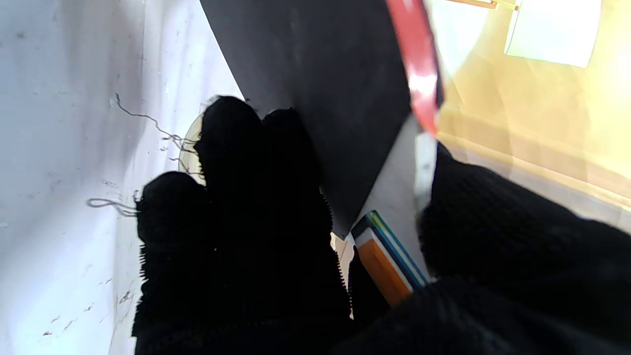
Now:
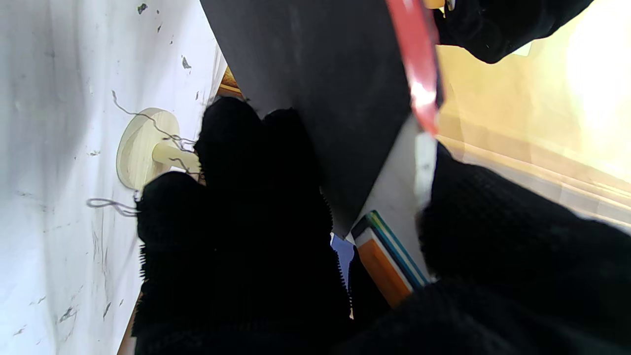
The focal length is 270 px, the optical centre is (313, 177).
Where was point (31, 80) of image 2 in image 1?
[124, 80]
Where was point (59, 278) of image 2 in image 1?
[124, 262]
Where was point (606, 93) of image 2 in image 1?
out of view
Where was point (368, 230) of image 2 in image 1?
on the gripper
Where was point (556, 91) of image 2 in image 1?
[618, 106]
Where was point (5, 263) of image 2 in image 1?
[86, 244]
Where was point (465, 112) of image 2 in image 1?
[515, 124]
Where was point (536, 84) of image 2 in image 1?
[596, 97]
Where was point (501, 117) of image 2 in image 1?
[555, 131]
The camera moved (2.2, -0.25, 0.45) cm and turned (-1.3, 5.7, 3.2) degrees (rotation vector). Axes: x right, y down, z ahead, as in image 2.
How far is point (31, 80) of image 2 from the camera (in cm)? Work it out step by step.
Match in image 1: (124, 80)
Lens distortion: too large to triangulate
Depth by eye: about 15.4 cm
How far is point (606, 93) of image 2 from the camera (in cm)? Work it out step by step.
Match in image 1: out of view, so can't triangulate
Depth by eye: about 56.1 cm
